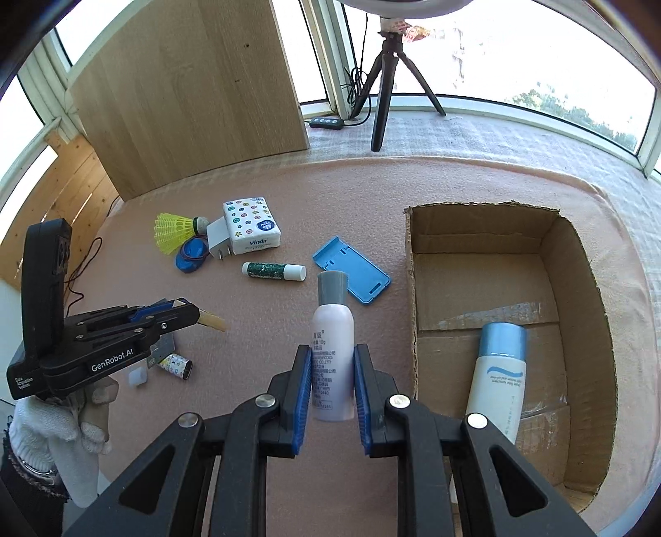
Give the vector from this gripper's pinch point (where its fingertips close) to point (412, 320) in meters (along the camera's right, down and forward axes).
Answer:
(0.049, -0.015, 0.023)

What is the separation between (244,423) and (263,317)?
0.19 m

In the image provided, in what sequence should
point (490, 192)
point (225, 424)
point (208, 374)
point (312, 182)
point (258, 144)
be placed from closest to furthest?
1. point (225, 424)
2. point (208, 374)
3. point (490, 192)
4. point (312, 182)
5. point (258, 144)

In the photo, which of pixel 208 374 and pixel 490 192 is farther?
pixel 490 192

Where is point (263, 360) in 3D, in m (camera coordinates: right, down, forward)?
(-0.065, 0.070, 0.228)

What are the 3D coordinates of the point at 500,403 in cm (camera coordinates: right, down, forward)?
(12.0, 8.3, 13.7)

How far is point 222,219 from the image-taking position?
0.993ft

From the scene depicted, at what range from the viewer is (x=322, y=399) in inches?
3.92

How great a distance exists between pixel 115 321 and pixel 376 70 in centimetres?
47.4

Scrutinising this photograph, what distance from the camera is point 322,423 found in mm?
192

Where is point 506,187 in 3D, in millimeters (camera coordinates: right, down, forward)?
(233, -133, 264)

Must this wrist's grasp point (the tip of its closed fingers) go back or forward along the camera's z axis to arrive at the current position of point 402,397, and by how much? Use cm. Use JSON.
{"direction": "back", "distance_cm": 5.2}

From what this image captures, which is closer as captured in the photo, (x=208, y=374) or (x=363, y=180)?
(x=208, y=374)

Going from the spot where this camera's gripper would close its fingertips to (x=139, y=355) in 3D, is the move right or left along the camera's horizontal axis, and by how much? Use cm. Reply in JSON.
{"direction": "left", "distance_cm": 12.4}

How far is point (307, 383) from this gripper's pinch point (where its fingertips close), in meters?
0.04

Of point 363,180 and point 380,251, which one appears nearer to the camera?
point 380,251

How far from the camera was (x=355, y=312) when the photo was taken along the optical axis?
233 mm

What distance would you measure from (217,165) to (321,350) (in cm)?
46.2

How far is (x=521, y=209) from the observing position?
0.17 m

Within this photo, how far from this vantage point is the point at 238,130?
359mm

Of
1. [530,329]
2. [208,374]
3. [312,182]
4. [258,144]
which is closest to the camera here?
[530,329]

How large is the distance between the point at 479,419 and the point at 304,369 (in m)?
0.07

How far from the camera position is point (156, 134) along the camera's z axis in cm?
35.5

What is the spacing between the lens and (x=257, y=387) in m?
0.22

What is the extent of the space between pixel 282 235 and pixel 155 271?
0.22 metres

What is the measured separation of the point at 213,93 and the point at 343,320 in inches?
17.12

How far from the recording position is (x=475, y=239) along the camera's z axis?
213mm
